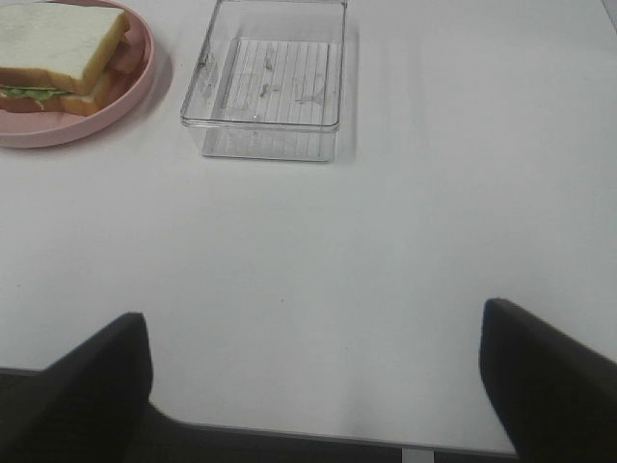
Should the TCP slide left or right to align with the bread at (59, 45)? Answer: left
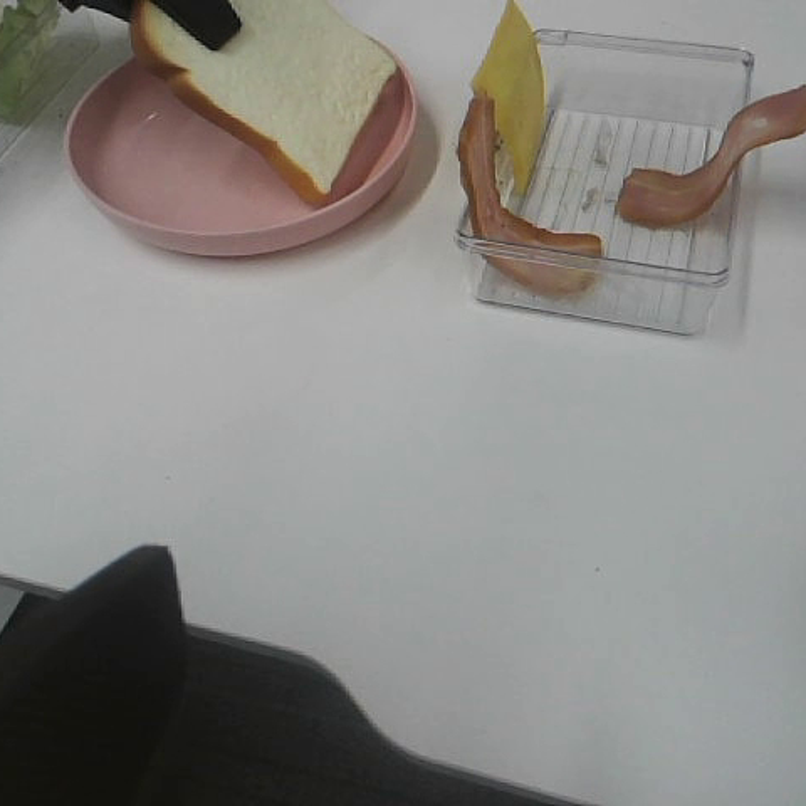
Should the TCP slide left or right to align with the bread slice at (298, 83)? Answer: left
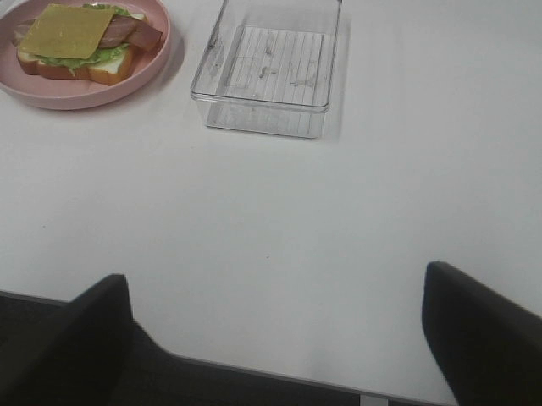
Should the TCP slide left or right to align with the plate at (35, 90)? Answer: left
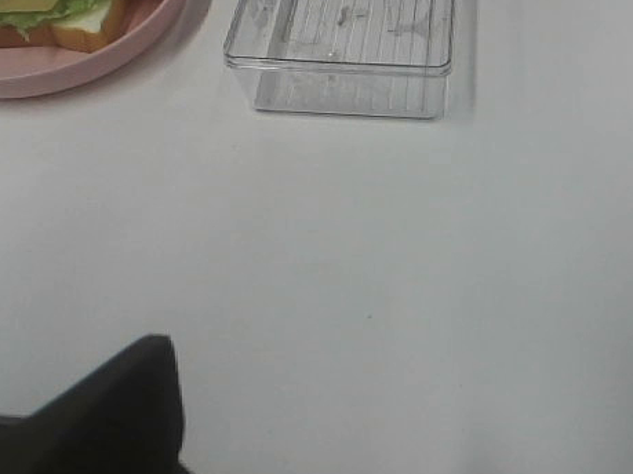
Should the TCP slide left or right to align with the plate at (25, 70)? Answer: left
